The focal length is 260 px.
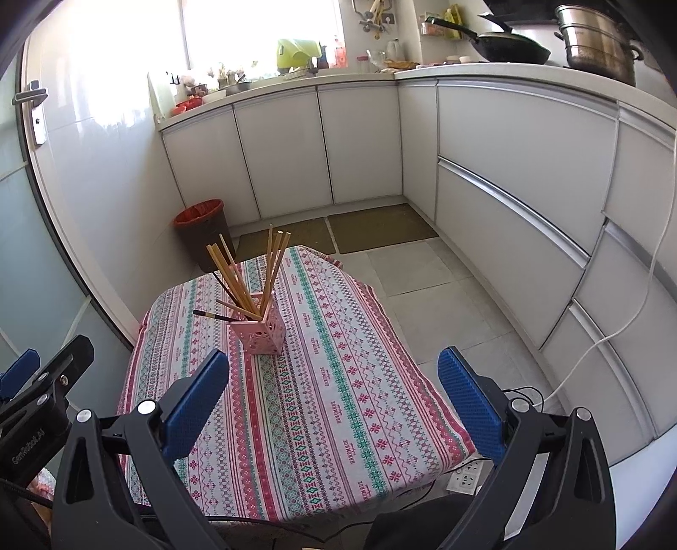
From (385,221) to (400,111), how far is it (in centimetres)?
60.4

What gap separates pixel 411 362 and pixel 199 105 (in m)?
1.513

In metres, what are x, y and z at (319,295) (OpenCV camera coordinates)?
(-0.034, 0.037, 0.594)

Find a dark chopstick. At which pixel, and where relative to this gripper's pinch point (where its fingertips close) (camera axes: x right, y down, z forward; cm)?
[211, 315], offset (-20.0, 2.2, 25.7)

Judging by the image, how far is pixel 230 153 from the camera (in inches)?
43.53

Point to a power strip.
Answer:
(465, 476)

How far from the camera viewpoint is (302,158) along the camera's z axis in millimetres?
1196

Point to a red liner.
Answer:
(202,211)

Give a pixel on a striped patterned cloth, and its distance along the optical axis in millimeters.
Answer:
(321, 380), 426 millimeters

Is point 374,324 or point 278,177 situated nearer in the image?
point 374,324

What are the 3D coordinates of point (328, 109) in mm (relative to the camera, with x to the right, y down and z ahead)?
(-29, -811, 1053)

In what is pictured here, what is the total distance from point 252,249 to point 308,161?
532 mm

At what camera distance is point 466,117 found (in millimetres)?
639

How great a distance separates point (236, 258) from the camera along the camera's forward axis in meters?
1.255

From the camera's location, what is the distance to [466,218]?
84.1cm

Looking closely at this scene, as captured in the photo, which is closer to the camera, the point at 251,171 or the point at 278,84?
the point at 278,84

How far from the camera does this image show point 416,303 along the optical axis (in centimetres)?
88.2

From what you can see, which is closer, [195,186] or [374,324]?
[374,324]

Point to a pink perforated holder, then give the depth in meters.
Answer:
[259,332], 0.438 meters

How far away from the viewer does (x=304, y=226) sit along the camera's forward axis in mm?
1402

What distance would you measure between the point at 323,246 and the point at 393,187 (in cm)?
54.8

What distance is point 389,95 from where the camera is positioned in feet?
3.406
